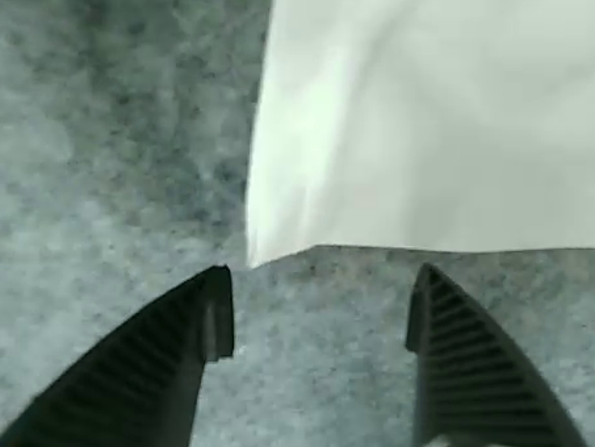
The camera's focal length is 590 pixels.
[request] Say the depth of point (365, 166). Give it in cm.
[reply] Roughly 11.9 cm from the viewpoint.
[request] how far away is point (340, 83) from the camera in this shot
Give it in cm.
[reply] 10.5 cm.
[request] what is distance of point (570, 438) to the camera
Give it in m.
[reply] Roughly 0.085 m from the viewpoint.
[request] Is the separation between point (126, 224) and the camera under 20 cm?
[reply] Yes.
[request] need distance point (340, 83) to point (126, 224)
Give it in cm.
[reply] ~5.2 cm
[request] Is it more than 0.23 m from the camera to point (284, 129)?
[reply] No.
